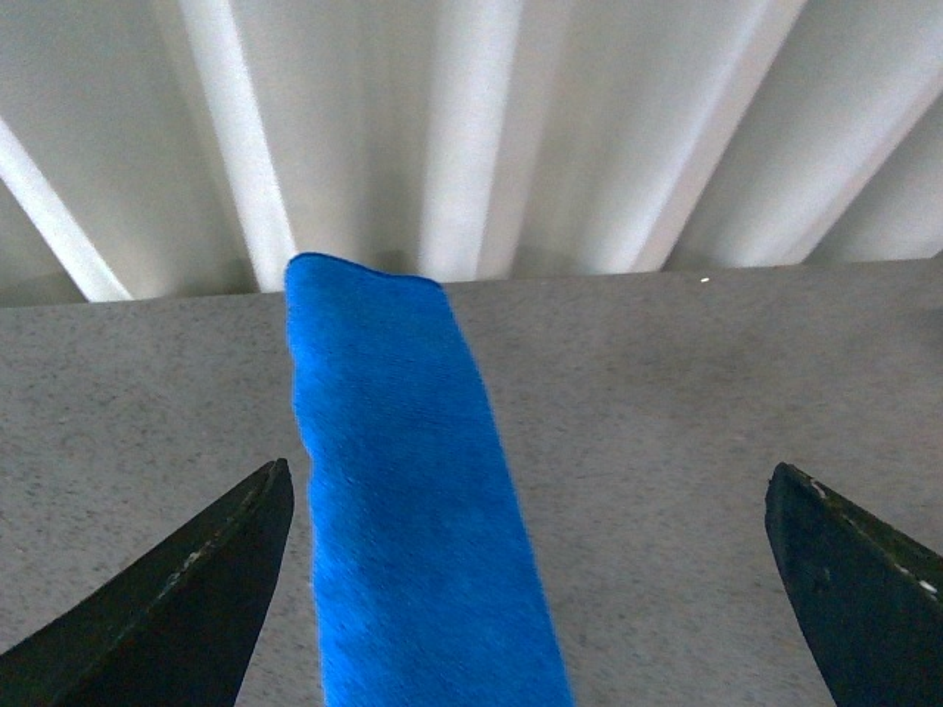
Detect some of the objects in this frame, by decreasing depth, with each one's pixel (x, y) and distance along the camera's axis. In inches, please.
1. white curtain: [156, 148]; 15.9 in
2. blue cloth: [429, 591]; 9.2 in

